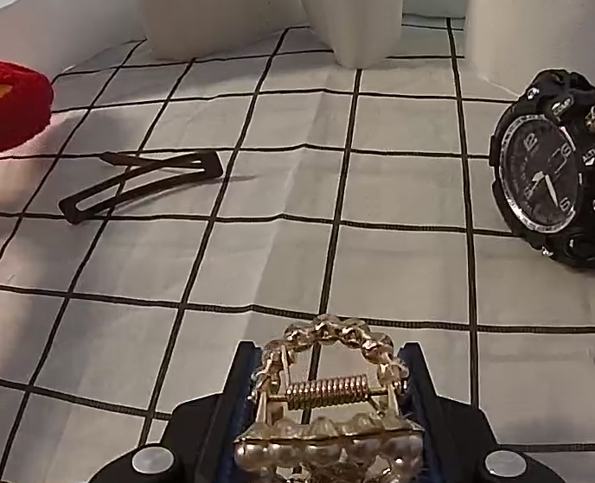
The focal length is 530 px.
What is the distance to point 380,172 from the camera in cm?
20.0

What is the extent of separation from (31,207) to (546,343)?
211 mm

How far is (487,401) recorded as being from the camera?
5.39 inches

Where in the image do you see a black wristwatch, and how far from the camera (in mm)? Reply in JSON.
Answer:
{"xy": [583, 191], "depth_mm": 133}

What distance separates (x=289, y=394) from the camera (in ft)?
0.33

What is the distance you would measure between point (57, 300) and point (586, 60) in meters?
0.23

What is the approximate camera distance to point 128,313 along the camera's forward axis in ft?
0.57

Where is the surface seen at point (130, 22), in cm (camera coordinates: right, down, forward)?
(-10.4, -13.3, 29.7)

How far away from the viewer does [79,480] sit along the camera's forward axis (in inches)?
5.34

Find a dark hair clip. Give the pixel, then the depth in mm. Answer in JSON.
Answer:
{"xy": [140, 182], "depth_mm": 215}

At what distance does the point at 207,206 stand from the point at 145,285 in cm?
4.0

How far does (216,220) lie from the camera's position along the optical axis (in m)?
0.20

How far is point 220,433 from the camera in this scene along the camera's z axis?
0.290 feet

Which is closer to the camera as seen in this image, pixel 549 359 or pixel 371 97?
pixel 549 359

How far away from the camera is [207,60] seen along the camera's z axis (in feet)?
0.91

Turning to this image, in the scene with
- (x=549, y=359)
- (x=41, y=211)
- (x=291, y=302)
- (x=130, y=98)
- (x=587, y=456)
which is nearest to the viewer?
(x=587, y=456)

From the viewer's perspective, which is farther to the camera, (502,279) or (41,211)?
(41,211)

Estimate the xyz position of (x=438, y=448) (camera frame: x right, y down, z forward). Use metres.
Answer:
(0.023, 0.035, 0.082)

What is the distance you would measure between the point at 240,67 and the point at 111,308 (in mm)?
147
